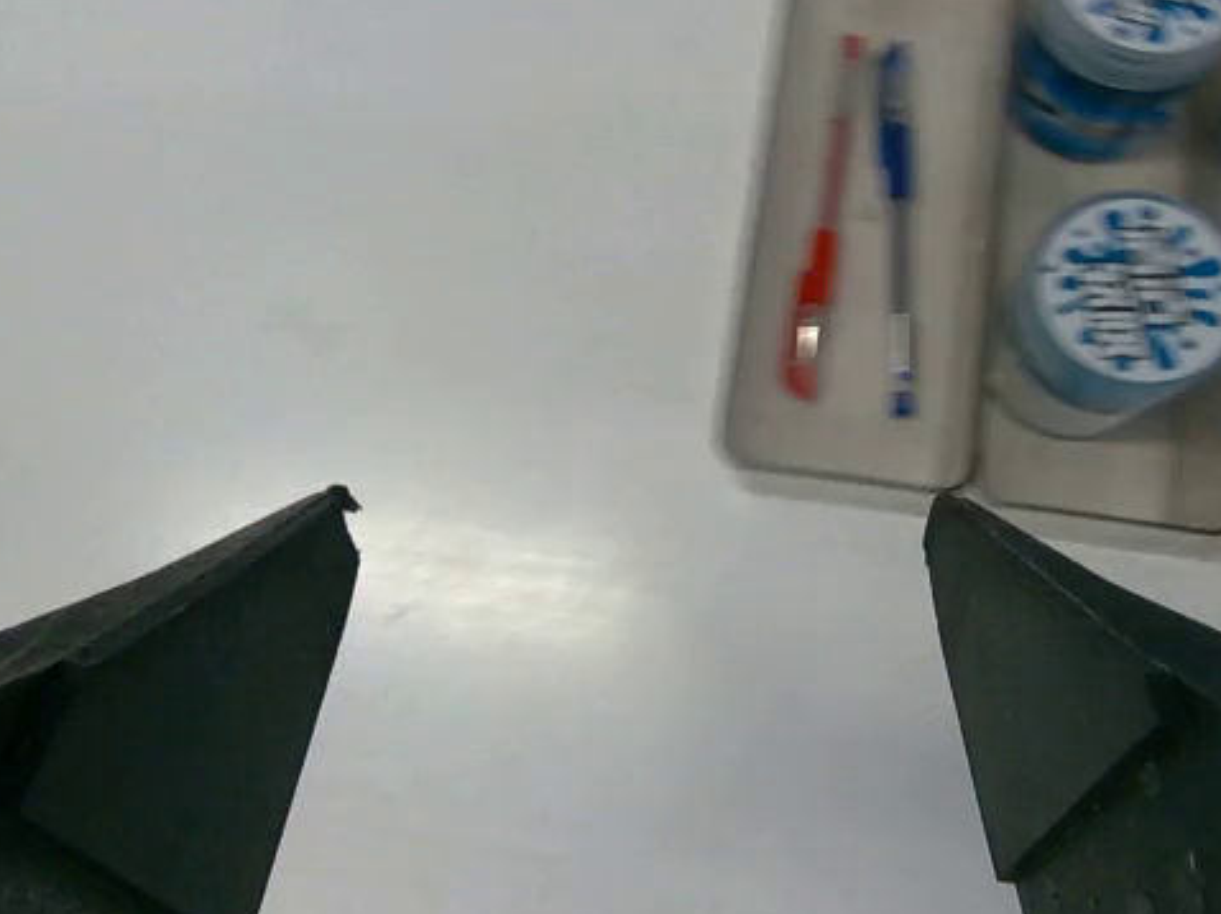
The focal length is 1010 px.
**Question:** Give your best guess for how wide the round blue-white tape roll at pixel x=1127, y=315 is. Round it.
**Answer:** approx. 7 cm

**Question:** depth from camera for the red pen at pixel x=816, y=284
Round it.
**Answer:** approx. 38 cm

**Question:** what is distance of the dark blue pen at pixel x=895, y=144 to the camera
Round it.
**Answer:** approx. 39 cm

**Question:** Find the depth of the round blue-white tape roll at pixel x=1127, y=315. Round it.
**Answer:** approx. 29 cm

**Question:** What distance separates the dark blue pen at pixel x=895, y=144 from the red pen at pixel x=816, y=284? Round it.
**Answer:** approx. 6 cm

